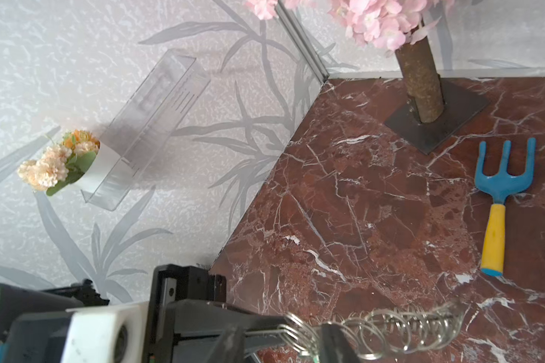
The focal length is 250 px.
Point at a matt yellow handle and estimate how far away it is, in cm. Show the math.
Pixel: (493, 248)
Edge pixels: (491, 275), (498, 204)
Size in the image = sqrt((498 - 491)^2 + (275 - 204)^2) = 71 px
True size ≈ 10.3 cm
Depth = focal length * true size / size in the image = 250 * 10.3 / 71 = 36.3 cm
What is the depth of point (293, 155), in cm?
77.0
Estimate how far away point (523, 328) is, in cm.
33.3
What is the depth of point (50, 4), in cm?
47.1
